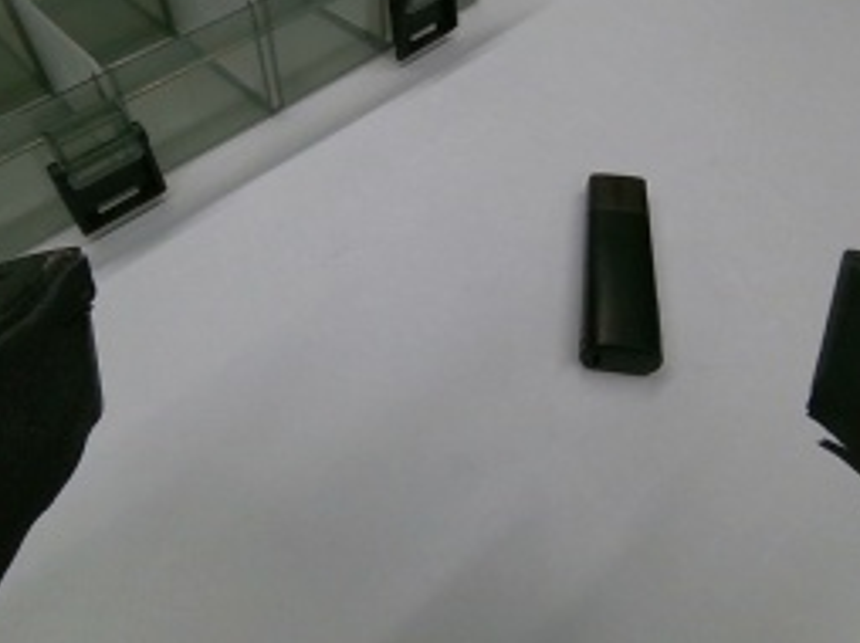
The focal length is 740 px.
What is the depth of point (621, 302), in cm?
17.6
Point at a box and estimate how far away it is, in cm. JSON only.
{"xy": [106, 18], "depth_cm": 26.3}
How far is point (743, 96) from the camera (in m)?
0.239
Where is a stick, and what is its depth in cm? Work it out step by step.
Position in the image: (621, 272)
Edge pixels: (584, 274), (655, 274)
Size in the image = 655 - 584 = 71 px
Actual size ~ 1.8 cm
Depth = focal length * actual size / size in the image = 740 * 1.8 / 71 = 18.8 cm
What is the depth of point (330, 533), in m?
0.152
